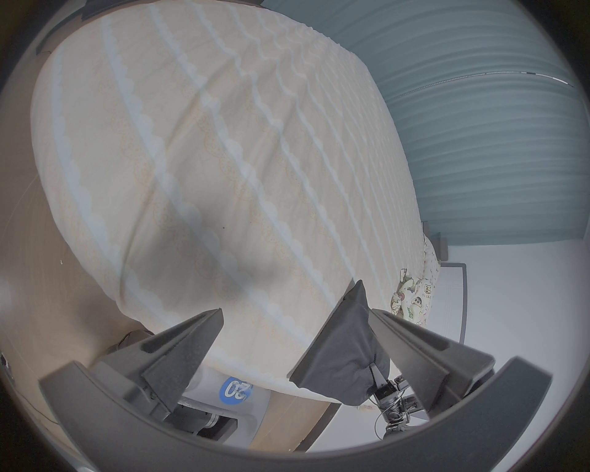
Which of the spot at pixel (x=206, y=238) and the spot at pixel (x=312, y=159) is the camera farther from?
the spot at pixel (x=312, y=159)
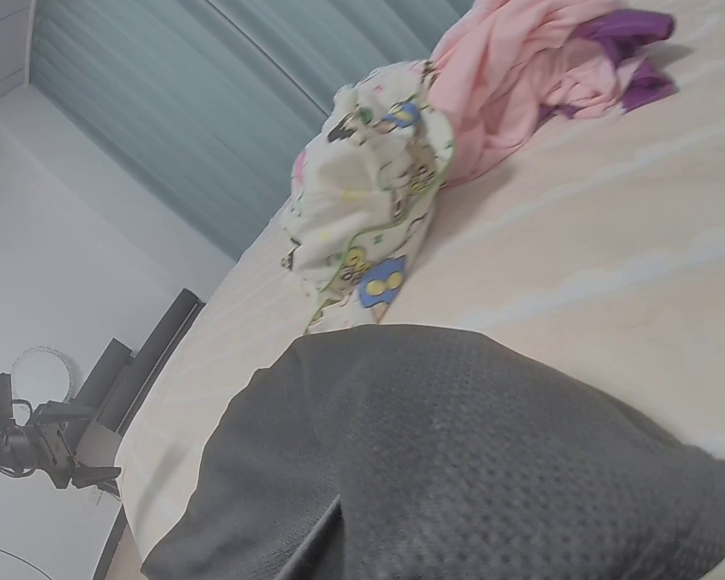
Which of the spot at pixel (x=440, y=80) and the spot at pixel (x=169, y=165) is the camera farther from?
the spot at pixel (x=169, y=165)
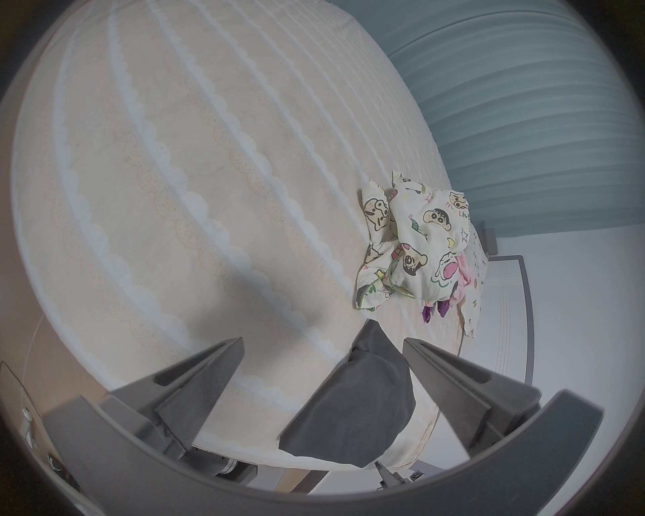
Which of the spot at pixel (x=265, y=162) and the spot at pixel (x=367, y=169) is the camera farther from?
the spot at pixel (x=367, y=169)
